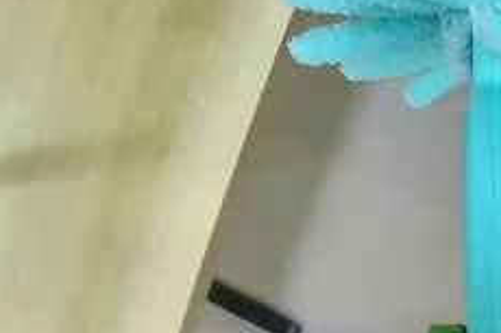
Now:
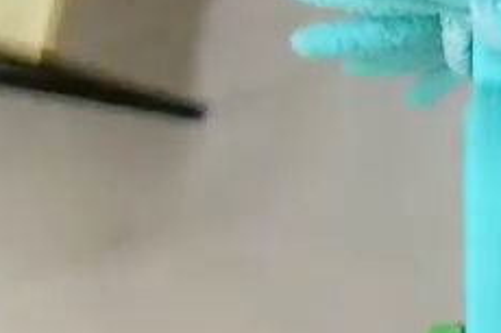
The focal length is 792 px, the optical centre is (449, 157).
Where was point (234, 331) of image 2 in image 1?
out of view
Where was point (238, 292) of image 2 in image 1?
out of view
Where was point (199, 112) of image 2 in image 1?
[287, 332]
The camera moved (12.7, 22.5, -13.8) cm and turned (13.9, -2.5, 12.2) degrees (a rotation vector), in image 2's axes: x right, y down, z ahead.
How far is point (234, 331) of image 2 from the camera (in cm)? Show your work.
Match in image 1: out of view, so can't triangulate
Depth by eye ≈ 48.4 cm
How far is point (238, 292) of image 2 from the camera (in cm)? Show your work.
Match in image 1: out of view, so can't triangulate
Depth by eye ≈ 48.5 cm
